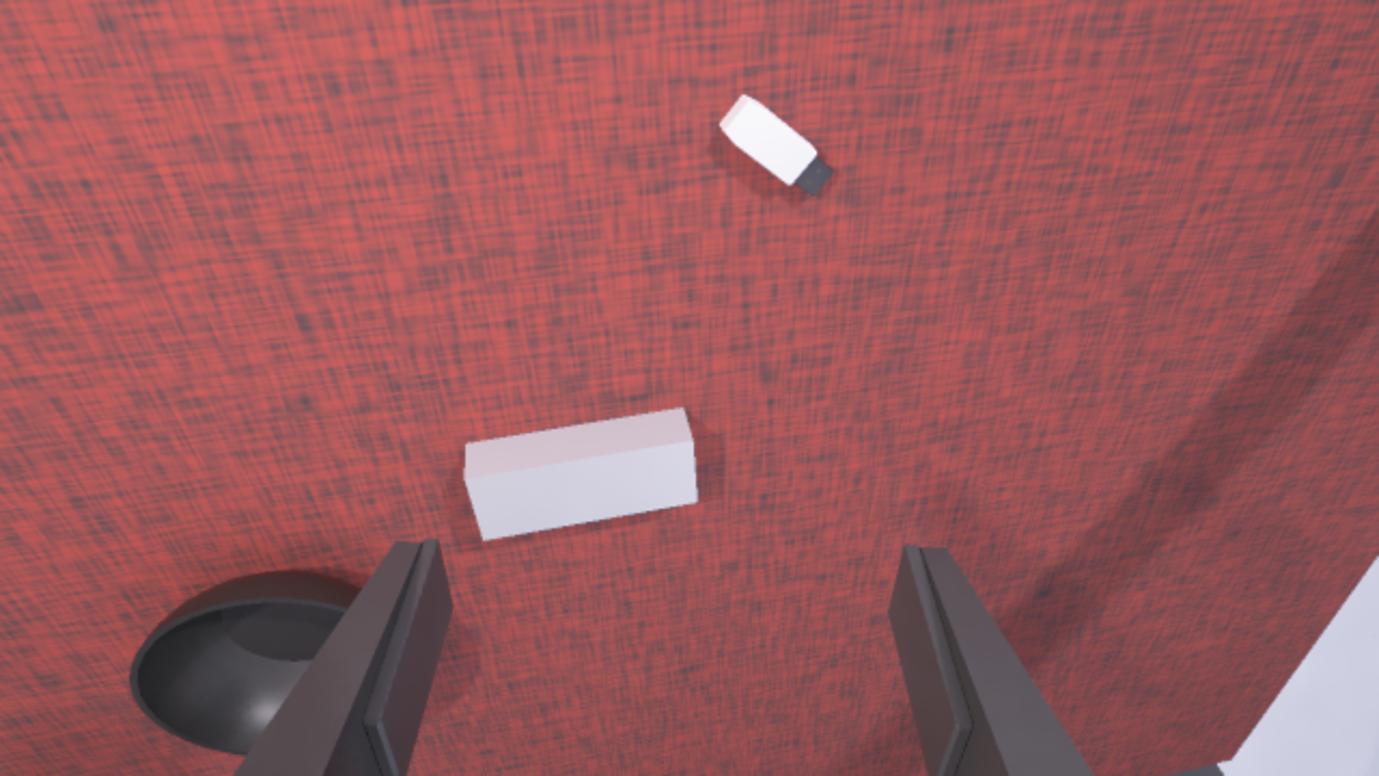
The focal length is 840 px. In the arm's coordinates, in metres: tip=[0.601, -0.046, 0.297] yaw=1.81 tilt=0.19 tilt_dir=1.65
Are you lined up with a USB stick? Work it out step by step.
USB stick: pixel (774, 145)
Spot straight below the gripper: (570, 120)
Error right in the picture ≈ 0.073 m
Error up in the picture ≈ -0.010 m
Picture right, in the arm's axes = (cos(yaw), sin(yaw)) = (cos(1.81), sin(1.81)) = (-0.237, 0.972)
Picture up, in the arm's axes = (-sin(yaw), cos(yaw)) = (-0.972, -0.237)
Move = error right × picture right + error up × picture up = 0.073 × (-0.237, 0.972) + (-0.010) × (-0.972, -0.237) = (-0.008, 0.073) m
Goal = tip + move = (0.601, -0.046) + (-0.008, 0.073) = (0.593, 0.027) m
Length of the move = √((-0.008)² + 0.073²) = 0.073 m
Lined up (within 0.02 m)? 0.073 ≥ 0.02, so no
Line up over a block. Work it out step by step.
Block: pixel (580, 473)
Spot straight below the gripper: (570, 120)
Error right in the picture ≈ -0.006 m
Error up in the picture ≈ -0.145 m
Picture right, in the arm's axes = (cos(yaw), sin(yaw)) = (cos(1.81), sin(1.81)) = (-0.237, 0.972)
Picture up, in the arm's axes = (-sin(yaw), cos(yaw)) = (-0.972, -0.237)
Move = error right × picture right + error up × picture up = -0.006 × (-0.237, 0.972) + (-0.145) × (-0.972, -0.237) = (0.142, 0.029) m
Goal = tip + move = (0.601, -0.046) + (0.142, 0.029) = (0.743, -0.017) m
Length of the move = √(0.142² + 0.029²) = 0.145 m
Lined up before moving (within 0.02 m)? 0.145 ≥ 0.02, so no
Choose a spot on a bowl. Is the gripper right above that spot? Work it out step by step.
Bowl: pixel (235, 654)
Spot straight below the gripper: (570, 120)
Error right in the picture ≈ -0.180 m
Error up in the picture ≈ -0.254 m
Picture right, in the arm's axes = (cos(yaw), sin(yaw)) = (cos(1.81), sin(1.81)) = (-0.237, 0.972)
Picture up, in the arm's axes = (-sin(yaw), cos(yaw)) = (-0.972, -0.237)
Move = error right × picture right + error up × picture up = -0.180 × (-0.237, 0.972) + (-0.254) × (-0.972, -0.237) = (0.290, -0.115) m
Goal = tip + move = (0.601, -0.046) + (0.290, -0.115) = (0.891, -0.161) m
Length of the move = √(0.290² + (-0.115)²) = 0.312 m
Lined up (within 0.02 m)? 0.312 ≥ 0.02, so no
